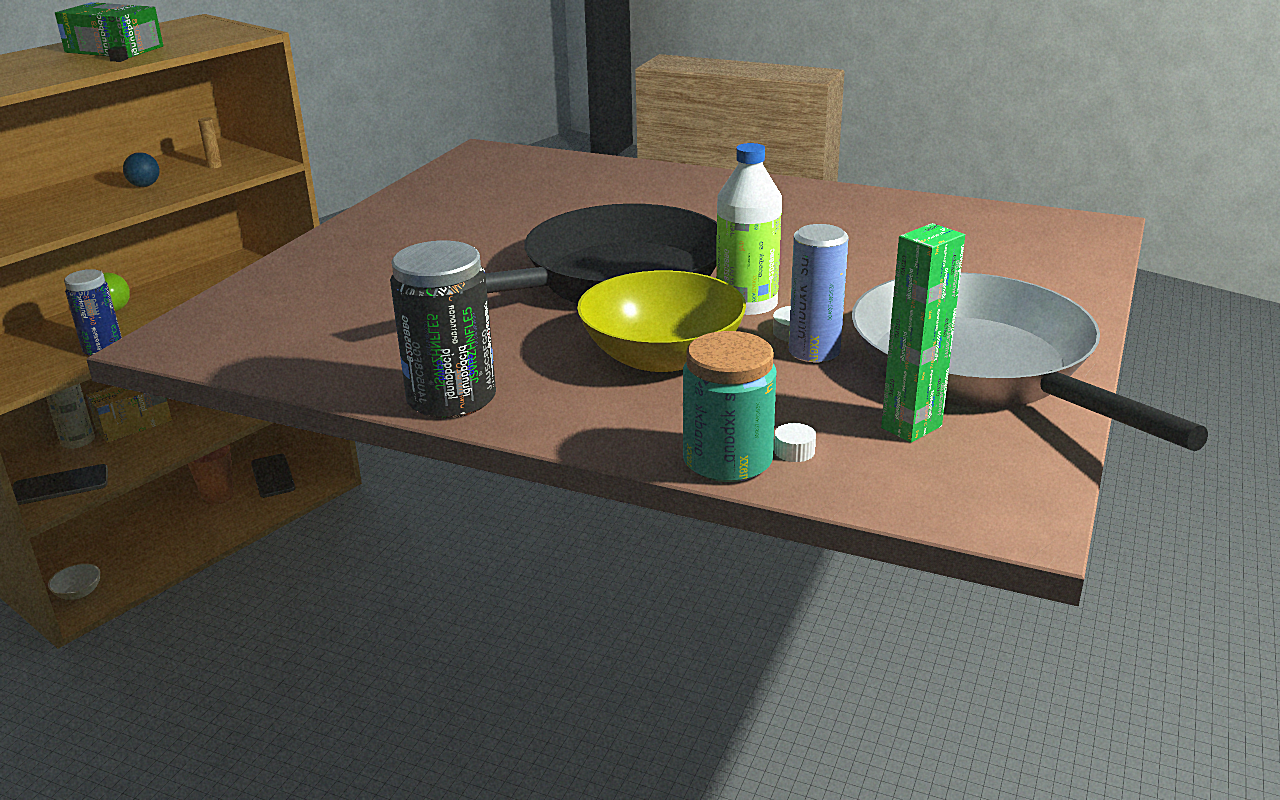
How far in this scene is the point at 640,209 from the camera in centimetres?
150.0

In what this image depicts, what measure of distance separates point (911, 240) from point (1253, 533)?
1578 mm

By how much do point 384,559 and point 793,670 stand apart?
2.580 ft

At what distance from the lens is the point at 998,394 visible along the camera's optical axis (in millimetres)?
1117

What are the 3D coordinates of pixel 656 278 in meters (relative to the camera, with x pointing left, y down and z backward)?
(-0.018, -0.131, -1.289)

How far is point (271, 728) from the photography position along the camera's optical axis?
1849 millimetres

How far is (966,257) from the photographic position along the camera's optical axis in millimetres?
1448

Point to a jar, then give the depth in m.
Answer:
[728, 406], 0.991 m

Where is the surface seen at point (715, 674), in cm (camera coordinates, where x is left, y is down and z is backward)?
(-12.2, 44.3, -193.3)

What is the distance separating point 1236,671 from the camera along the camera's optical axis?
6.280 ft

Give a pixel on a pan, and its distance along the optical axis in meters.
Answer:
[1019,345], 1.237 meters

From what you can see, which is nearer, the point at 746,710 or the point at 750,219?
the point at 750,219

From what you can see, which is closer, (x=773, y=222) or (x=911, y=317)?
(x=911, y=317)

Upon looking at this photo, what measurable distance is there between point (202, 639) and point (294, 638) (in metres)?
0.157

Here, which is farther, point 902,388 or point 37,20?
point 37,20

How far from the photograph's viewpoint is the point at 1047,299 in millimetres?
1254

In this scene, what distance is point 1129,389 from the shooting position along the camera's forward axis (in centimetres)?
271.0

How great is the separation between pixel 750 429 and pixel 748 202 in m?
0.346

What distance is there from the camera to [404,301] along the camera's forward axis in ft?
3.549
